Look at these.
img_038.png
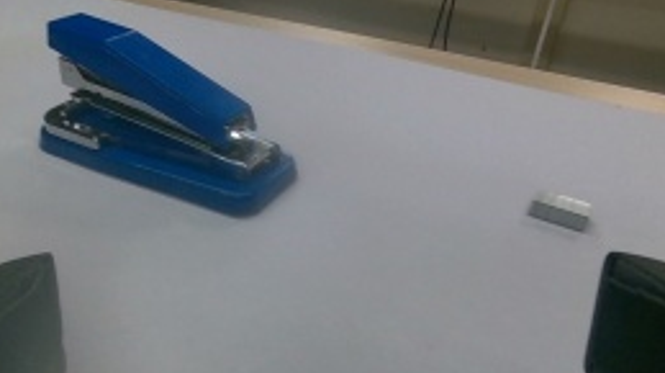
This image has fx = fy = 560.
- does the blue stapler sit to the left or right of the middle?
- Left.
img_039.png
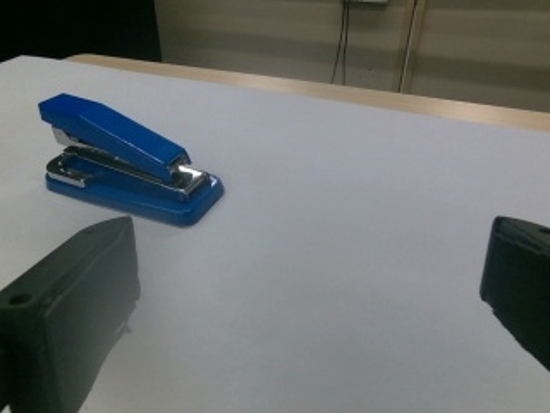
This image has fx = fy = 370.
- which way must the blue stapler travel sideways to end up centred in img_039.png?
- Right.
